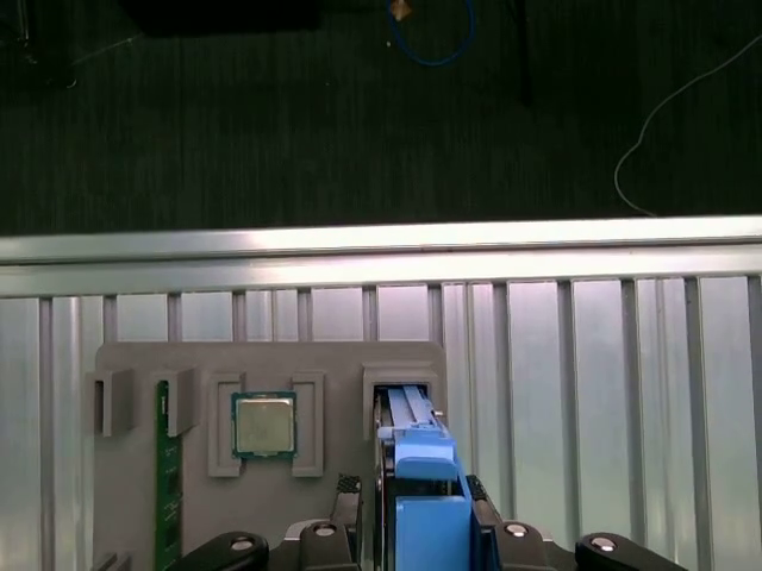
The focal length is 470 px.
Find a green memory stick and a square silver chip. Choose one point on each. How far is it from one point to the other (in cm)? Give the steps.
Green memory stick: pixel (167, 475), depth: about 25.9 cm
Square silver chip: pixel (263, 425), depth: about 26.3 cm
Gap across the image: about 5.9 cm
Depth gap = 26.3 - 25.9 = 0.4 cm
Distance = sqrt(gap across the image^2 + depth gap^2) = sqrt(5.9^2 + 0.4^2) = 5.9 cm
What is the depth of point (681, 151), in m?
1.125
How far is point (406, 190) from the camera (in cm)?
109.8
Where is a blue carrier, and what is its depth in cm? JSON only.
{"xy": [420, 475], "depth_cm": 13.4}
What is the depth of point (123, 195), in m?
1.086
